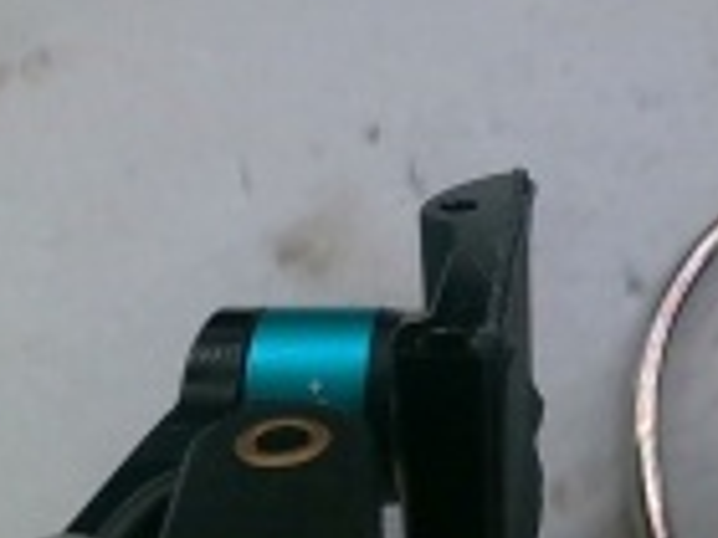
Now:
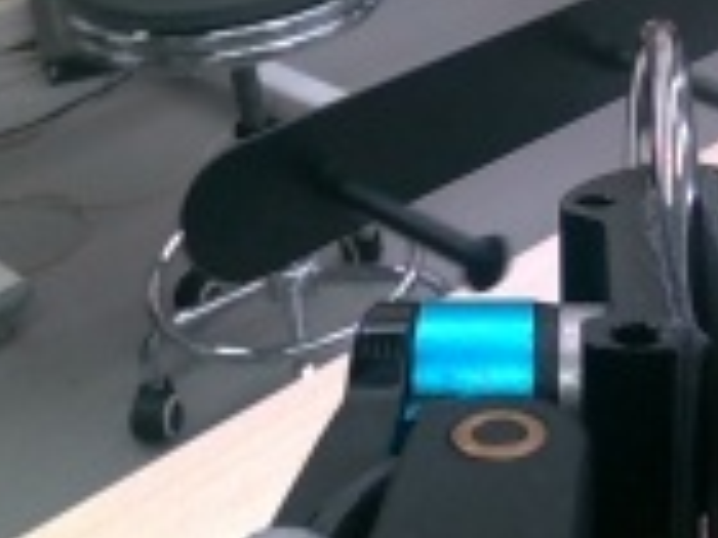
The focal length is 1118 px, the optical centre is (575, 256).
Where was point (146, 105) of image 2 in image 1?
out of view
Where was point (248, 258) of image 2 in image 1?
moved
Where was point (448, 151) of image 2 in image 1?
moved
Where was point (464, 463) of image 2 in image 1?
on the gripper
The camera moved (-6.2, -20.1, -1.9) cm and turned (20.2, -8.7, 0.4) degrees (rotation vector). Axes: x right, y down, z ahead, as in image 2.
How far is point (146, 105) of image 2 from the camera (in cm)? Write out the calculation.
In image 1: out of view, so can't triangulate
Depth by eye ≈ 189.9 cm
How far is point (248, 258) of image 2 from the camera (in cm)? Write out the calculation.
In image 1: it moved, so can't triangulate
Depth by eye ≈ 18.3 cm
